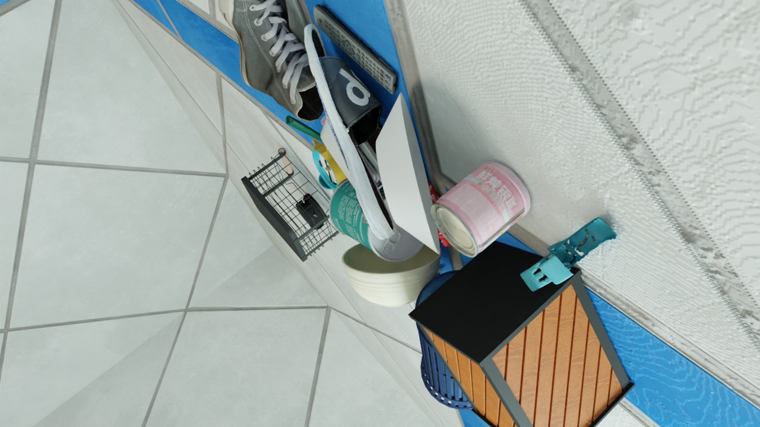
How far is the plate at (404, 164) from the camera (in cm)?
57.8
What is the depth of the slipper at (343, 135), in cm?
64.4
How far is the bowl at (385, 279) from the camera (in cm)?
83.2
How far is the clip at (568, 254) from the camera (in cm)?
48.9
